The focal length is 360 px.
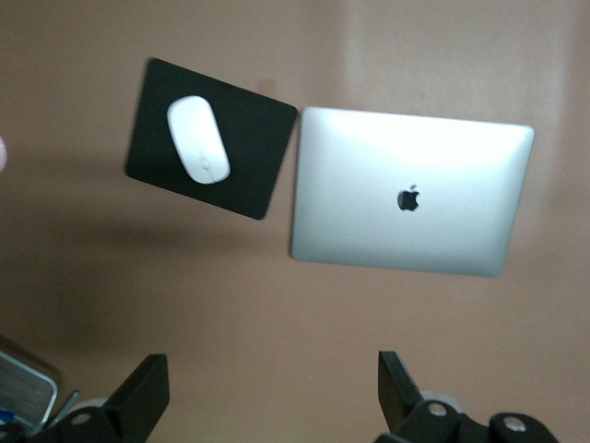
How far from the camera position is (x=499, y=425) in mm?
95

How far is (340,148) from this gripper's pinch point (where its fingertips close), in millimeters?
355

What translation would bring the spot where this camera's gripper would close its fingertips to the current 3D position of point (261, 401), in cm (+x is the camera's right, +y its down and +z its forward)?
(-5.0, 22.9, 42.3)

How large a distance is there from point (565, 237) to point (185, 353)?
0.590 metres

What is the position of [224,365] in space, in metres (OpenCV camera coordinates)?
(-0.118, 0.225, 0.571)

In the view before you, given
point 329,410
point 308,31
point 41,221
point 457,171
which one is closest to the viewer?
point 308,31

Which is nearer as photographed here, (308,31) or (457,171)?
(308,31)

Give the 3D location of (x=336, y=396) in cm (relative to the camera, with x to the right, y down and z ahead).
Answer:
(6.2, 27.8, 58.0)

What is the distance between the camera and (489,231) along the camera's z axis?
19.52 inches

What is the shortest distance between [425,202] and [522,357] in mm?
301

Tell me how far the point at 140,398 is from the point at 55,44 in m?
0.509

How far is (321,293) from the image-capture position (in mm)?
533

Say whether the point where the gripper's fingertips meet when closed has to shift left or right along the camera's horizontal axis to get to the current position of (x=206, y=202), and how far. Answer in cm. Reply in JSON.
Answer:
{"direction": "left", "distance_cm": 11.9}

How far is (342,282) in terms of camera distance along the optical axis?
0.527 meters

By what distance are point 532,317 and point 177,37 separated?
2.086 feet

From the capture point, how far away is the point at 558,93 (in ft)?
1.481

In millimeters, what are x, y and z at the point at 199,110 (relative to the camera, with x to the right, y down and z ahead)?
(-125, -147, 454)

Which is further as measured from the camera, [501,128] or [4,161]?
[4,161]

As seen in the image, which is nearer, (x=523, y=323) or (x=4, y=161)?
(x=4, y=161)

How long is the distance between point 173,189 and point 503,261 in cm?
48.0

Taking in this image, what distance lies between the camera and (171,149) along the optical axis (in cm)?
48.4

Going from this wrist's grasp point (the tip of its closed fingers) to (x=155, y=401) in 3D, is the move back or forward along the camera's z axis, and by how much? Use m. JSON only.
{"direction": "back", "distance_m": 0.029}

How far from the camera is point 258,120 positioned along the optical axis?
0.471 m

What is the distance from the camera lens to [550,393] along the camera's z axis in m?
0.567

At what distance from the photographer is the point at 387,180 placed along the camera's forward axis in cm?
48.1

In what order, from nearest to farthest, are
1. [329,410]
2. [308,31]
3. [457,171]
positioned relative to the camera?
[308,31] → [457,171] → [329,410]

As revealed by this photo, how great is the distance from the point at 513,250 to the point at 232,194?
40.6 cm
